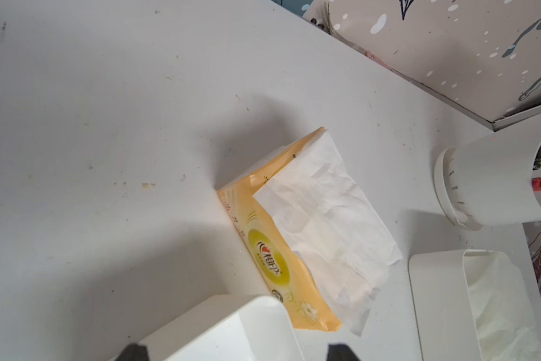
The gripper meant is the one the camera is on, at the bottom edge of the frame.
### What's the left-right separation from the fingertips to the tissue box located at (285, 273)? Tell me briefly.
0.033 meters right or so.

### Should the TCP slide left or right to align with the tissue paper located at (329, 223)? Tell me briefly.
My answer: right.

### Please report the distance between the lens and the tissue paper located at (329, 223). Tell me briefly.
Its depth is about 0.240 meters.

### How far ahead, along the approach direction, is the tissue box located at (285, 273) from the gripper fingers? Tell me briefly.
0.118 meters in the pointing direction.

